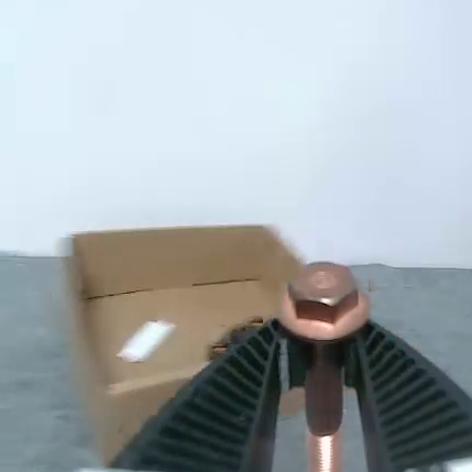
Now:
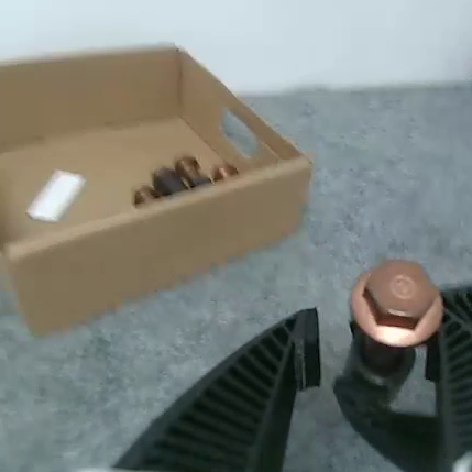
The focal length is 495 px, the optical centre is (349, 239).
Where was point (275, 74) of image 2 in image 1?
[340, 250]
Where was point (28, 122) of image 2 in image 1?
[136, 276]
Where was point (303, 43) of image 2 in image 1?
[367, 227]
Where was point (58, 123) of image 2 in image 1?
[159, 279]
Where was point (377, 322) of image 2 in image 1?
moved
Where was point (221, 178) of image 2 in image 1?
hidden
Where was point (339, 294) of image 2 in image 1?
hidden
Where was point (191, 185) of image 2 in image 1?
hidden
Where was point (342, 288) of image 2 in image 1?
hidden
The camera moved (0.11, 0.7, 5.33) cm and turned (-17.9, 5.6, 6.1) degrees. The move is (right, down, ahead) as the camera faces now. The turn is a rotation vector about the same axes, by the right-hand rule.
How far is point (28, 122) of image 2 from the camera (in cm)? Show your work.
In image 1: (136, 276)
Lens distortion: small
Corrected for the turn = (136, 276) rotated by (17.9, -5.6, -6.1) degrees = (68, 144)
Disparity in x = 68 - 28 = 40 px
Pixels from centre = 68 - 349 = -281 px
Depth = (focal length × move right - pixels from centre × move ahead) / disparity = (495 × 0.11 - (-281) × 5.33) / 40 = (54.45 - (-1497.73)) / 40 = 1552.18 / 40 = 38.8 cm
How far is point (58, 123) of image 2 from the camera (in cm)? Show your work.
In image 1: (159, 279)
Lens distortion: small
Corrected for the turn = (159, 279) rotated by (17.9, -5.6, -6.1) degrees = (94, 145)
Disparity in x = 94 - 58 = 36 px
Pixels from centre = 94 - 349 = -255 px
Depth = (focal length × move right - pixels from centre × move ahead) / disparity = (495 × 0.11 - (-255) × 5.33) / 36 = (54.45 - (-1359.15)) / 36 = 1413.6 / 36 = 39.3 cm
